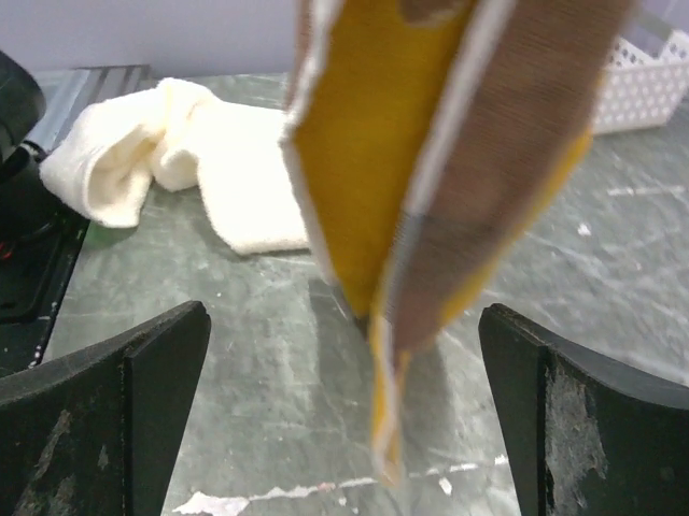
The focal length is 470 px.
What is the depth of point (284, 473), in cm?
27.1
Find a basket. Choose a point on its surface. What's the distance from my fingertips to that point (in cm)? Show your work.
Where the fingertips would meet: at (342, 314), depth ≈ 14.9 cm
Basket: at (648, 85), depth ≈ 47.1 cm
Forward = object depth - fingertip depth = 47.1 - 14.9 = 32.2 cm
Right of the fingertips ≈ 29.9 cm
Down from the fingertips ≈ -19.2 cm
Straight-line distance = sqrt(forward^2 + right^2 + down^2) = sqrt(32.2^2 + 29.9^2 + (-19.2)^2) = 48.0 cm
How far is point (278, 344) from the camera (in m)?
0.329
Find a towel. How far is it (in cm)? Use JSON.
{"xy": [163, 134], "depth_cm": 41.7}
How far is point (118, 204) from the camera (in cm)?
40.2
